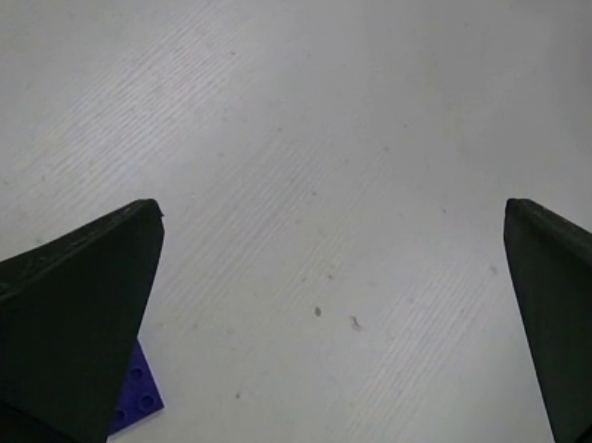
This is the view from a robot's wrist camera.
1. From the fingertips, how far forward (along the gripper axis) is the purple lego at pixel (139, 398) (m)?
0.011 meters
2. Left or right: which way must the jaws travel to line up with the purple lego at pixel (139, 398)?
left
